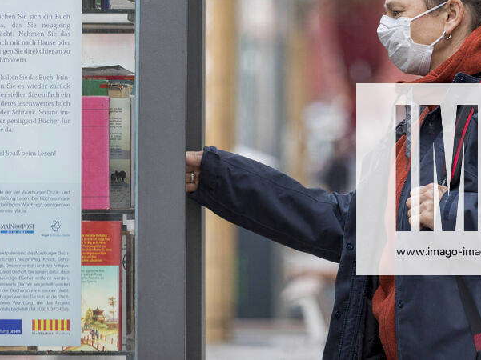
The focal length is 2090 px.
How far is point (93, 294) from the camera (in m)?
5.898
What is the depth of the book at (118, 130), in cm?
586.7
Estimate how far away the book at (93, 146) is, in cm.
586.3
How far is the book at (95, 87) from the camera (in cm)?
587.9
